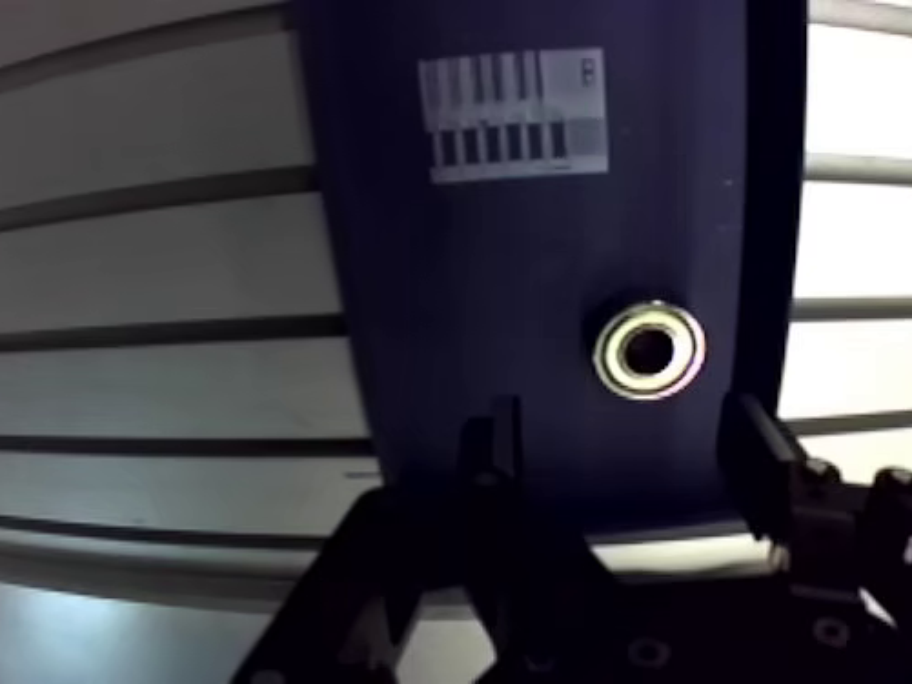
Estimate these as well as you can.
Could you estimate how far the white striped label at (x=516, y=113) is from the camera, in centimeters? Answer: 18.5 cm
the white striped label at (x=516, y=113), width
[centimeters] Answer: 5.0 cm
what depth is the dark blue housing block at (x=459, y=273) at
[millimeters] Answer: 208 mm
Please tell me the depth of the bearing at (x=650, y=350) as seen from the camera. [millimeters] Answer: 217 mm
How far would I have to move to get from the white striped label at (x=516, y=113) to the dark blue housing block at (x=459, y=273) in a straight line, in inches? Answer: 2.0 in
